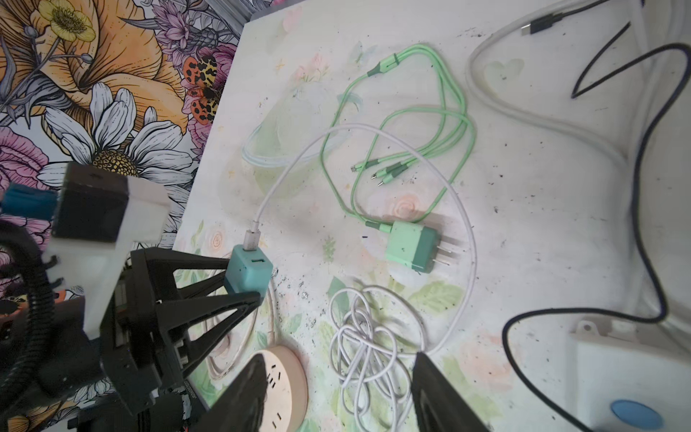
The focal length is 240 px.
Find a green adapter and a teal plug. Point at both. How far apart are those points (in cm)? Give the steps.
Green adapter: at (414, 240), depth ≈ 23.6 cm
Teal plug: at (250, 267), depth ≈ 21.0 cm
Offset in the image plane ≈ 15.1 cm
Depth offset = 23.6 - 21.0 = 2.6 cm
Distance = √(offset in the image plane² + depth offset²) = √(15.1² + 2.6²) = 15.3 cm
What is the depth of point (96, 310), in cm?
14.4
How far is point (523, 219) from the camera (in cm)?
21.3
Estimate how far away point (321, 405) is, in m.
0.291
